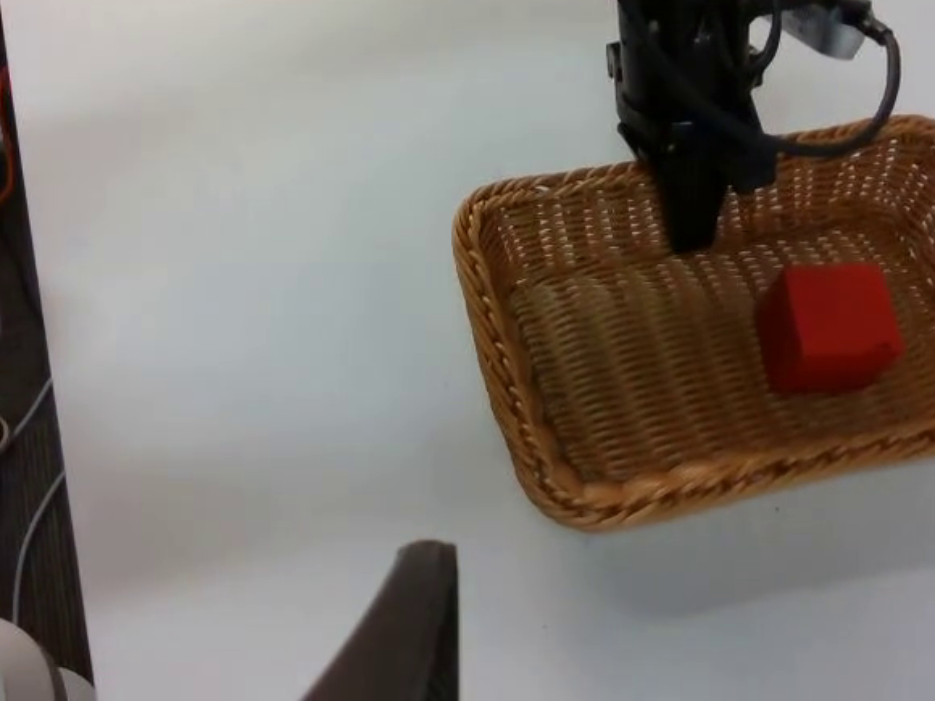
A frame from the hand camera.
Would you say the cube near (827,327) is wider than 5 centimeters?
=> Yes
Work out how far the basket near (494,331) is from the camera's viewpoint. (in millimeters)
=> 470 millimeters
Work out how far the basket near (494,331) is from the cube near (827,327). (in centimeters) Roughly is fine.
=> 16 centimeters
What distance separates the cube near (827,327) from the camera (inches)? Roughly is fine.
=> 19 inches
